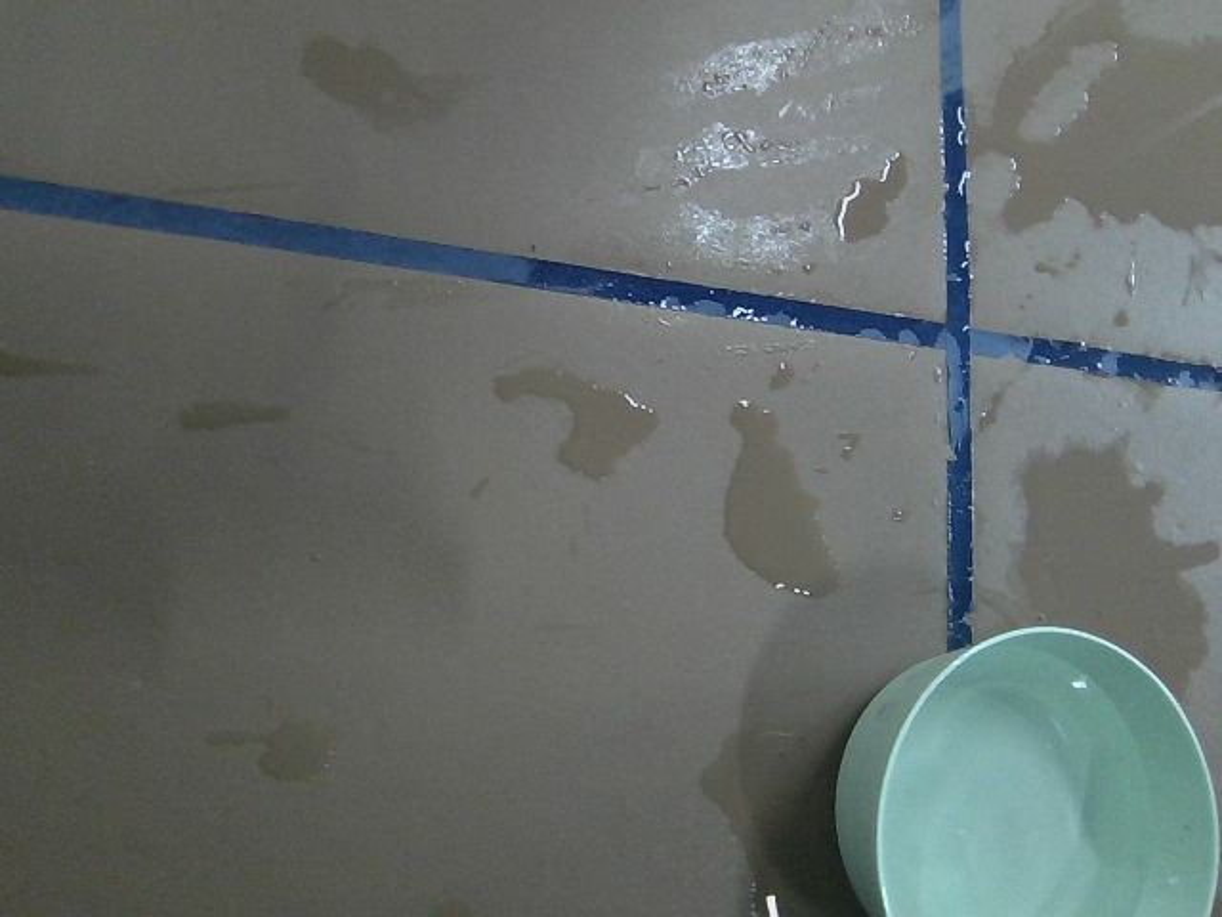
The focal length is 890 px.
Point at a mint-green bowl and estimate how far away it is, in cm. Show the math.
Location: (1024, 774)
Opposite edges: (841, 771), (1207, 771)
Span in pixels = 1207 - 841 = 366 px
Real span ≈ 11.5 cm
Distance = focal length * real span / span in pixels = 890 * 11.5 / 366 = 28.0 cm
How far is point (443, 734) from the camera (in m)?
0.258
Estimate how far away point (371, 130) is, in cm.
27.7
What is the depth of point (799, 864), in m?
0.280
